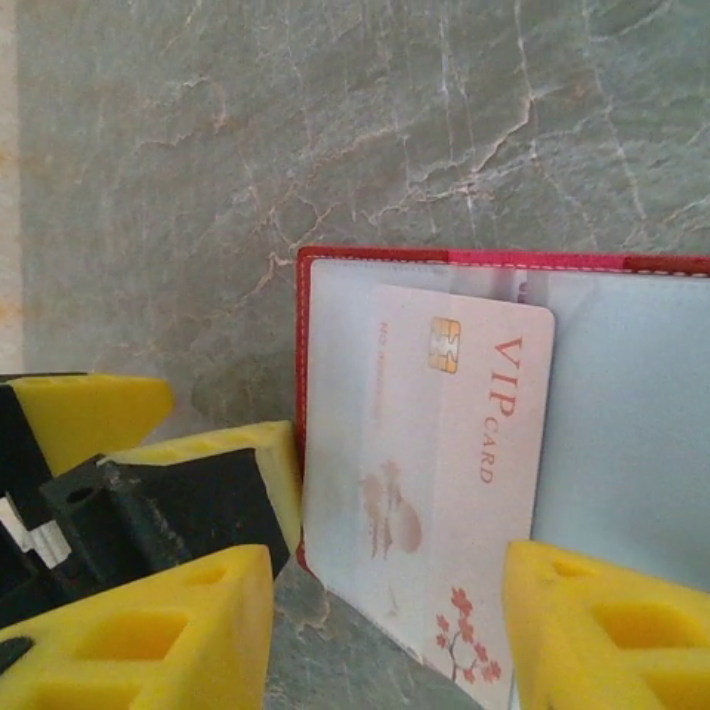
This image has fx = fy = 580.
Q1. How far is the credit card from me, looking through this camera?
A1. The distance between the lens and the credit card is 5.1 inches.

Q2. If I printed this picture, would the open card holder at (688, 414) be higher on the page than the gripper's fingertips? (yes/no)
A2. Yes.

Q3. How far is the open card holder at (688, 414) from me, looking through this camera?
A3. The distance between the lens and the open card holder is 3.7 inches.

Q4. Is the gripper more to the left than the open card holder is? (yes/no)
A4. yes

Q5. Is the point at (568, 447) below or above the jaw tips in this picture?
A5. In the picture, the point at (568, 447) is above the jaw tips.

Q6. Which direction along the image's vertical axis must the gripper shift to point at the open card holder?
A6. Going by the hand-eye camera, the hand must shift toward the open card holder up.

